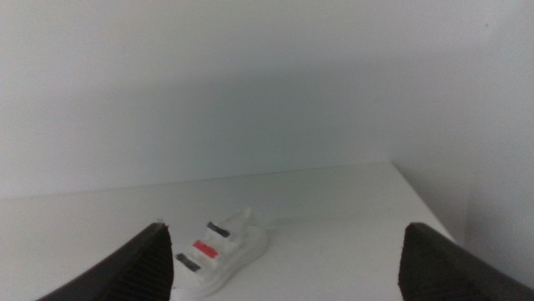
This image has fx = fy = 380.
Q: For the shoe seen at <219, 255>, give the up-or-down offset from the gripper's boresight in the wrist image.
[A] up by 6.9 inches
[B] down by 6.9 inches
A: B
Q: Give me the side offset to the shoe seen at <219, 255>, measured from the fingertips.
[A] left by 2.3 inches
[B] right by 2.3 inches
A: A
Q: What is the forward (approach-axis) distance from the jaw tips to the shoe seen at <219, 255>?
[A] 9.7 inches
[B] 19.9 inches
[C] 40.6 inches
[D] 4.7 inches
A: A
